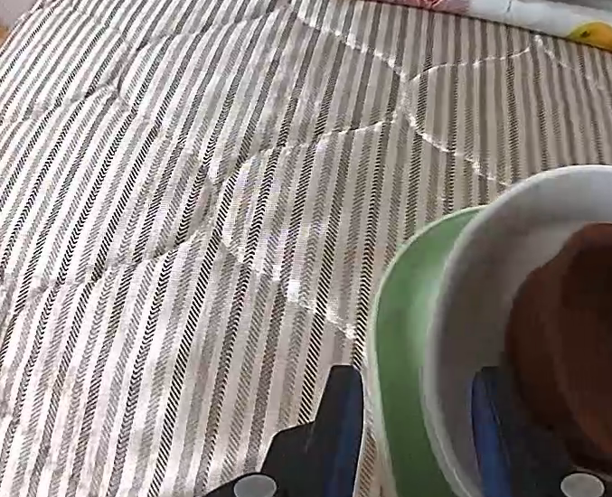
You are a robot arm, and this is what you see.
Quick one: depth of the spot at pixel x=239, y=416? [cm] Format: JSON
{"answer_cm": 19.0}
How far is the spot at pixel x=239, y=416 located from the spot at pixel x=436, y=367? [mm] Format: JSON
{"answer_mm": 91}
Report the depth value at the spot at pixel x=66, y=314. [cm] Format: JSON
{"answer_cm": 20.9}
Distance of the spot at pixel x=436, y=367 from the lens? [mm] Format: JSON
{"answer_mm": 125}
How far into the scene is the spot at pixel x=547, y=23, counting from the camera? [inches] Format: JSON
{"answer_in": 11.3}
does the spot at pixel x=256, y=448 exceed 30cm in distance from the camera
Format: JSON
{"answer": false}
